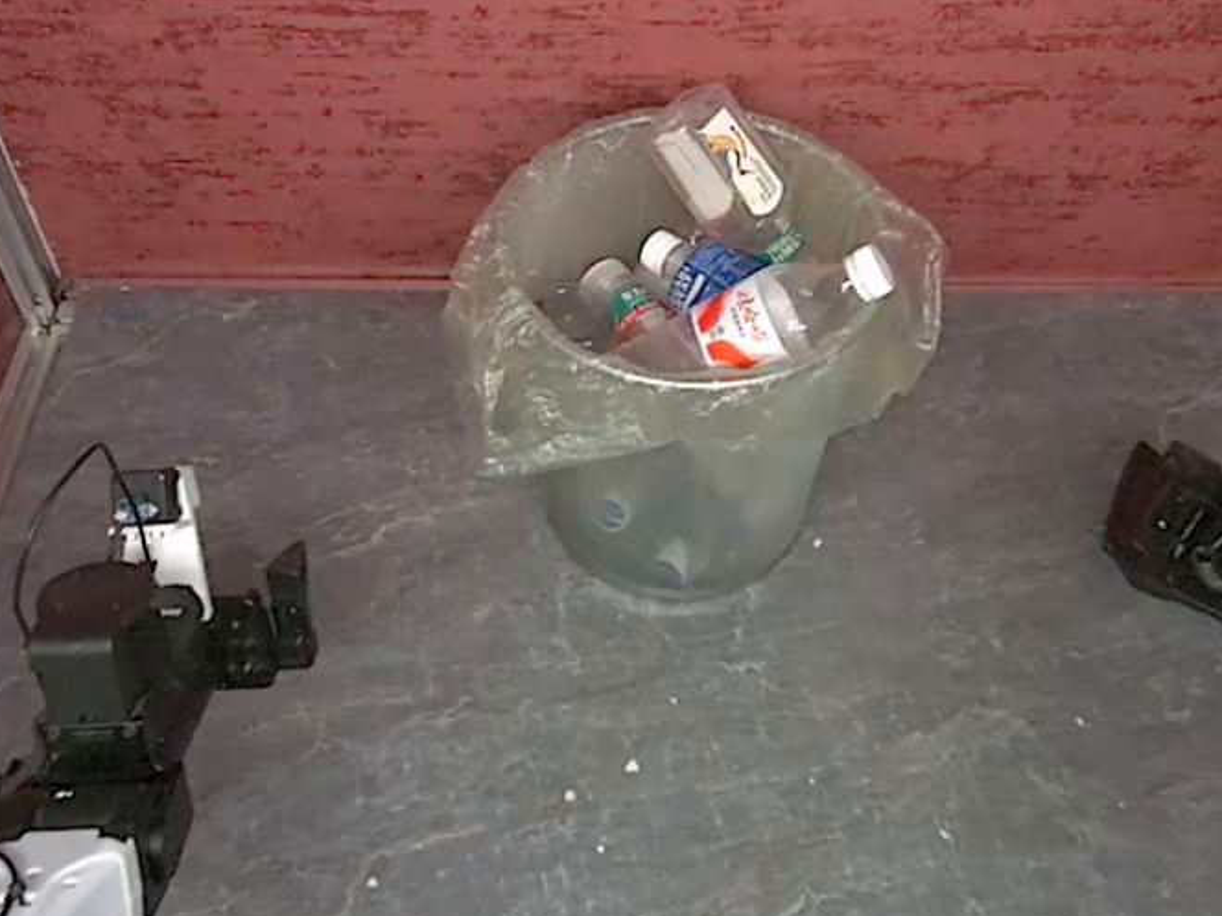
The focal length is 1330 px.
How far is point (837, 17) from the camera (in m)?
1.038
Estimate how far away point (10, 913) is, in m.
0.551
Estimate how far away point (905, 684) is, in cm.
99.1
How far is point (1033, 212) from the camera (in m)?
1.202
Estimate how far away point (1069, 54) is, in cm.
106.5
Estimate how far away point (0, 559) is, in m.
1.062
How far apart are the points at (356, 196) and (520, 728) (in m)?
0.505
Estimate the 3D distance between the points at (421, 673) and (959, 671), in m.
0.401
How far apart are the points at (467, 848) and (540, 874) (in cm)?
5.4
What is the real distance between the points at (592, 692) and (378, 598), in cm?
18.4
